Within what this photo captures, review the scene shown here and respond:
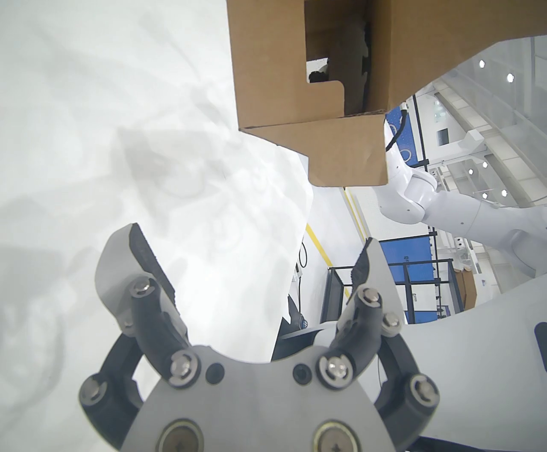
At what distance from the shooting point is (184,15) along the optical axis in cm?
32.6

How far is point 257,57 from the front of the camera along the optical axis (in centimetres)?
10.4

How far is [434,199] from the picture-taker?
0.431m

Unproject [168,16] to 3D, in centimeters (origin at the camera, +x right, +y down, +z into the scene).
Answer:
(-14.8, -33.6, 29.7)

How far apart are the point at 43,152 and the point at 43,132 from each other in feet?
0.063

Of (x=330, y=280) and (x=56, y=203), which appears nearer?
(x=56, y=203)

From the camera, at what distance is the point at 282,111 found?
11.1cm

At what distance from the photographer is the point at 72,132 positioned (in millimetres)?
186

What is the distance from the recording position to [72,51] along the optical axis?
18.9 cm

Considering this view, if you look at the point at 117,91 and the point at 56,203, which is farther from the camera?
the point at 117,91

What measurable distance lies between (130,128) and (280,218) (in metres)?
0.348

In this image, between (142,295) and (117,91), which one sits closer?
(142,295)

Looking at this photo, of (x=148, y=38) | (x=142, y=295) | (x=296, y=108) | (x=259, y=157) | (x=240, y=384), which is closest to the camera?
(x=240, y=384)

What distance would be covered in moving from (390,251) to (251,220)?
150.35 inches

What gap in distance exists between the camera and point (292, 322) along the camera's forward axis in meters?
0.887

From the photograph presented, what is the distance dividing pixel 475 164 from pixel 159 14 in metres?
6.513

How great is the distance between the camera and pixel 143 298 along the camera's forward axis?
72 mm

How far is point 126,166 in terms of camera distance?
8.87 inches

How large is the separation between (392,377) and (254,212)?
36.1cm

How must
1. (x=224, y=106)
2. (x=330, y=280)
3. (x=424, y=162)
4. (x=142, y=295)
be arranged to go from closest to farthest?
(x=142, y=295) → (x=224, y=106) → (x=330, y=280) → (x=424, y=162)

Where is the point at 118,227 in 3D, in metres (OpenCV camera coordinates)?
(-0.150, -0.002, 0.210)

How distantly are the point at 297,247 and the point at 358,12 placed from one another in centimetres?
47.9

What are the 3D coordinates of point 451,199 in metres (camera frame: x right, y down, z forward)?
(0.410, -0.065, 0.420)
